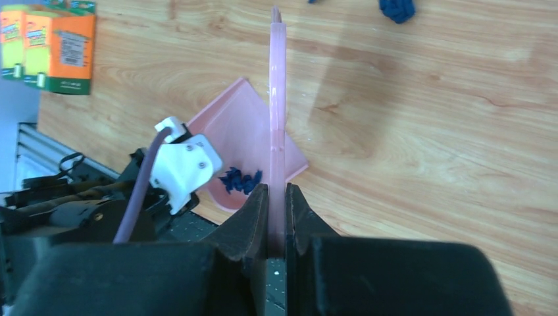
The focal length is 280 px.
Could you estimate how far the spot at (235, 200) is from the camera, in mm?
377 mm
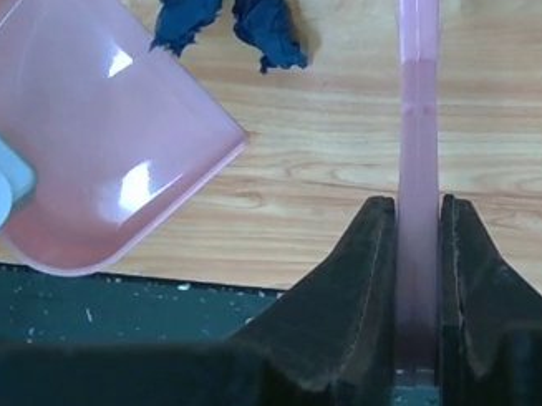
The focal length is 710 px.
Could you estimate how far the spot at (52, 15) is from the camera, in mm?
394 mm
